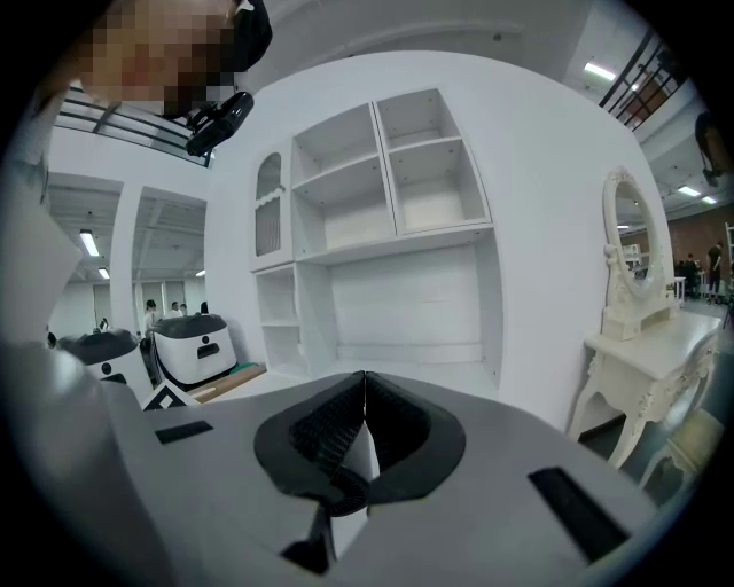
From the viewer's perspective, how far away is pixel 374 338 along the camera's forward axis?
82.0cm

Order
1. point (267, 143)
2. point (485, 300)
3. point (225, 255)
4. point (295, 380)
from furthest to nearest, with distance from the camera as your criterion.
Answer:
point (225, 255)
point (267, 143)
point (295, 380)
point (485, 300)

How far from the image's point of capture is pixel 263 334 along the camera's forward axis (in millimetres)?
756

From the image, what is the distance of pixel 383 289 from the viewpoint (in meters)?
0.79

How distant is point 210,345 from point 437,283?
4.652 feet

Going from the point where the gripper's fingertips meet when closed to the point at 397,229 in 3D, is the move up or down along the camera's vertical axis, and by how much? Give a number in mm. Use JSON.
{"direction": "up", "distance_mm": 237}

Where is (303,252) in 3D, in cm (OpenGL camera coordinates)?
(-27.3, 15.4, -70.6)

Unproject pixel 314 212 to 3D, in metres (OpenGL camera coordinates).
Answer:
(-0.260, 0.378, -0.796)

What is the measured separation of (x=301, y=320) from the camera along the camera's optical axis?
655mm

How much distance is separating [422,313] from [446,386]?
31.9 centimetres

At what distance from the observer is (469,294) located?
26.42 inches

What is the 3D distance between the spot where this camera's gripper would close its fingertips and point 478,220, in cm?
52.9

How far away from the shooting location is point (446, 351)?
2.284 ft

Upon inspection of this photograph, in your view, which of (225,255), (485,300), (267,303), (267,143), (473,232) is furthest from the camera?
(225,255)

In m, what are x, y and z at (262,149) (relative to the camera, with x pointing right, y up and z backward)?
(-0.864, 1.145, -1.057)

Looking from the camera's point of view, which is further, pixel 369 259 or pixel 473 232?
pixel 369 259

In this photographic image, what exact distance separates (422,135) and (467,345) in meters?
1.03

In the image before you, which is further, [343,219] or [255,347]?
[255,347]

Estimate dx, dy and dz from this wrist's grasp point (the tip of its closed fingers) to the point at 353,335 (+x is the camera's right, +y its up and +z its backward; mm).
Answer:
(-61, -183, -748)

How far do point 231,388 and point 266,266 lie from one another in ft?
2.28

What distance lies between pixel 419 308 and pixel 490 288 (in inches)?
12.17

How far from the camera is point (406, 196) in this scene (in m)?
0.73

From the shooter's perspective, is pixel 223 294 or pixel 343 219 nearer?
pixel 343 219

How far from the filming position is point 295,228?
66.5cm

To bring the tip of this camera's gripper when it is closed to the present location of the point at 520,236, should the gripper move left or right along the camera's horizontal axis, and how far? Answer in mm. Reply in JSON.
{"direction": "right", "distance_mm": 480}

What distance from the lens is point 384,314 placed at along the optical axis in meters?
0.80

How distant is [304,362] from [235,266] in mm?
999
